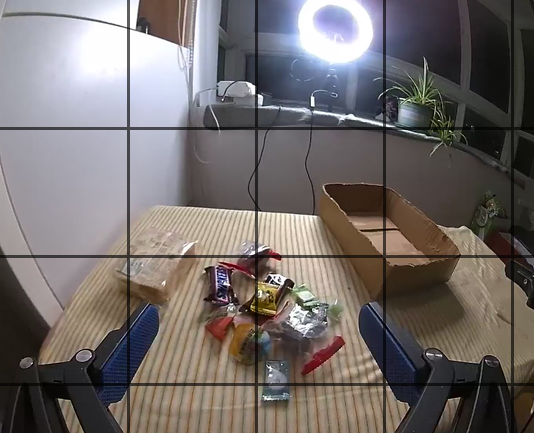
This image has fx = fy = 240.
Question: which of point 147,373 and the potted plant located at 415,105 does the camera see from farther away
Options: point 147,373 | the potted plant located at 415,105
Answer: the potted plant located at 415,105

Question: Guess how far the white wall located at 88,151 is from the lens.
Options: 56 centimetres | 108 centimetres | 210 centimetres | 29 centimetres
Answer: 29 centimetres

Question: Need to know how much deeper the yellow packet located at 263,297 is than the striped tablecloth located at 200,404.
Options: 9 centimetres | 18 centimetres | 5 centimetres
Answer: 9 centimetres

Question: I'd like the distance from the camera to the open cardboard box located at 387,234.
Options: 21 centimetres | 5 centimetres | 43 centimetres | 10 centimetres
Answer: 43 centimetres

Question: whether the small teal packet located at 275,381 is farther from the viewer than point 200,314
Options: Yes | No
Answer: No

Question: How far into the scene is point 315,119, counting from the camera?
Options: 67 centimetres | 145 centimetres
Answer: 67 centimetres

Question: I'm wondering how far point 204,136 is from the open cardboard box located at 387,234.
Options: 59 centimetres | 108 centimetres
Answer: 59 centimetres

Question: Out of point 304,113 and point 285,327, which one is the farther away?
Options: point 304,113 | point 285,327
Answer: point 304,113

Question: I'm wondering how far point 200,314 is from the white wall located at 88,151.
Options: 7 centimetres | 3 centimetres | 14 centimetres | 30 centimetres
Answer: 30 centimetres

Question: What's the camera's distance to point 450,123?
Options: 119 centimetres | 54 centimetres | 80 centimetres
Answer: 54 centimetres

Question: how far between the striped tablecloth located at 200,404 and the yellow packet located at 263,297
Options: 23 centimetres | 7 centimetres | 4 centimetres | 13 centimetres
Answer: 13 centimetres

